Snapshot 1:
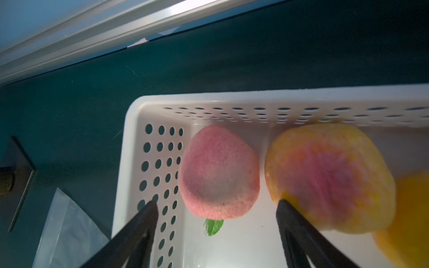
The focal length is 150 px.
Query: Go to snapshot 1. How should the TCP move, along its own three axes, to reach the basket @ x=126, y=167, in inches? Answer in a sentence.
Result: Shift 2.7 inches to the left, 0.4 inches up and 1.1 inches forward.
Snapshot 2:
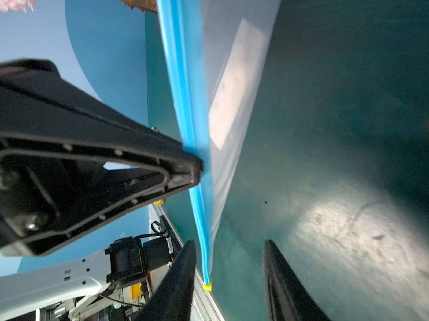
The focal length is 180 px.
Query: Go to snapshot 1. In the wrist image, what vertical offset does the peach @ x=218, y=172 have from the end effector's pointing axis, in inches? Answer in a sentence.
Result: Go 0.5 inches up.
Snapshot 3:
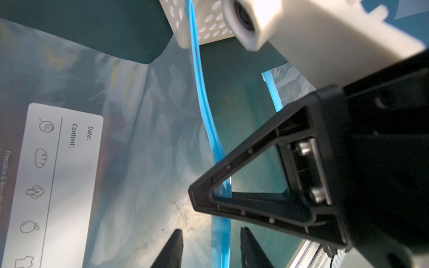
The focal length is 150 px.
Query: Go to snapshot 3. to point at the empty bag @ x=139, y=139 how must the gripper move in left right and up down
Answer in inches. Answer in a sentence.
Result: Shift it 3.1 inches to the left and 0.7 inches up.
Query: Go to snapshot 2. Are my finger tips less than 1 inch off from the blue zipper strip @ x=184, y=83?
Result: nope
